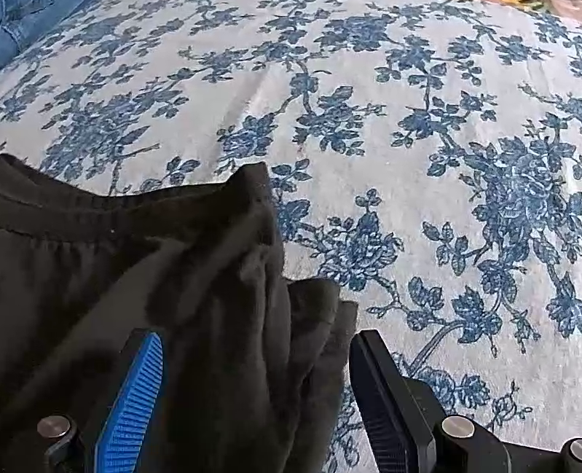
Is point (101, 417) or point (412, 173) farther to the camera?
point (412, 173)

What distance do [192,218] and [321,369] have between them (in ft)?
0.227

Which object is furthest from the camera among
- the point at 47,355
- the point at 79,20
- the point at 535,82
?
the point at 79,20

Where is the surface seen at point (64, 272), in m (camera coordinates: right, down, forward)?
(-0.088, 0.014, 0.162)

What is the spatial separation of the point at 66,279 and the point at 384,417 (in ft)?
0.424

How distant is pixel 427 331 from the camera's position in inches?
6.03

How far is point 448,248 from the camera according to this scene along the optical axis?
0.575ft

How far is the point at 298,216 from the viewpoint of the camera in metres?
0.191

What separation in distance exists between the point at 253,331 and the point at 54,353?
69 millimetres

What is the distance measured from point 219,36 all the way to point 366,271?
0.742ft

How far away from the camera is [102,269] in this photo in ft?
0.526

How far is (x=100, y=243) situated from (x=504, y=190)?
0.175 meters

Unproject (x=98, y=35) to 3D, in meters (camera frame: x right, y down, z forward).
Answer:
(-0.163, -0.175, 0.343)

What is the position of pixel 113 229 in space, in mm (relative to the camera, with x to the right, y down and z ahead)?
(-68, -3, 167)

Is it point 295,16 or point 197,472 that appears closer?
point 197,472

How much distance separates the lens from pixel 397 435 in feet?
0.263

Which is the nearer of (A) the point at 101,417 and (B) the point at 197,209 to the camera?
(A) the point at 101,417

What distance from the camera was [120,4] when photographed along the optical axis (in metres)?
0.389

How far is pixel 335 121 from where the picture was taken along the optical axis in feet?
0.757

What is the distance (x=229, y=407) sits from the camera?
0.124m

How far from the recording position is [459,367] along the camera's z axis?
0.471ft

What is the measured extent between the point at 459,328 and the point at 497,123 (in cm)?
12.8

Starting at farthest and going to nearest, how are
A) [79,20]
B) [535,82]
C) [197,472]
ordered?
[79,20], [535,82], [197,472]
